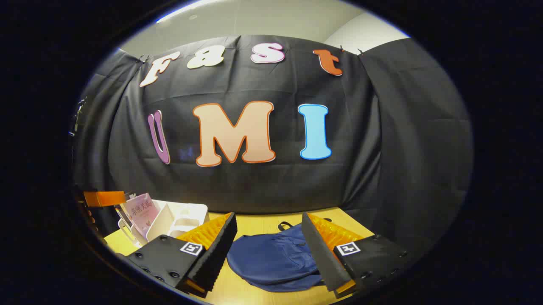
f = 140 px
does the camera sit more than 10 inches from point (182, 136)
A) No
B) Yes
B
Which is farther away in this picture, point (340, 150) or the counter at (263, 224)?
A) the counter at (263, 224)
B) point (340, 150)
B
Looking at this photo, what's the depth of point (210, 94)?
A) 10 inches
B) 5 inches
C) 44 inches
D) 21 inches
D
